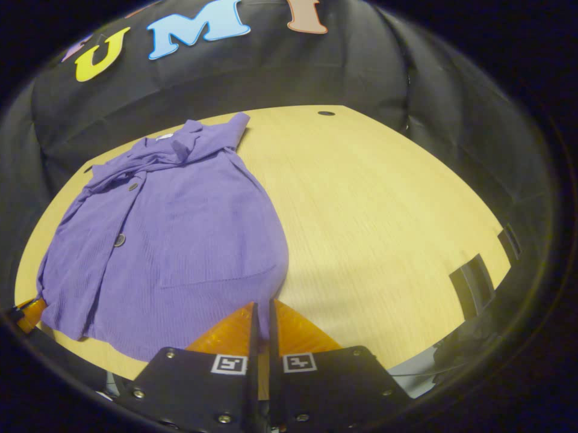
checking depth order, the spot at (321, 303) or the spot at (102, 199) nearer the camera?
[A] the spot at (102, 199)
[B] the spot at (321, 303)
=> B
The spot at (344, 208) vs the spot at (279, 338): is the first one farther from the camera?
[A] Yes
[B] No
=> A
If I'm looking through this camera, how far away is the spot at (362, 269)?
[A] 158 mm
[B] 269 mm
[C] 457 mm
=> A
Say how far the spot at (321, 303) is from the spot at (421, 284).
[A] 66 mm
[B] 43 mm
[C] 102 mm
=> C
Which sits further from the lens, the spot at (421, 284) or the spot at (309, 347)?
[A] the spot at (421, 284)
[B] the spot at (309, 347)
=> A
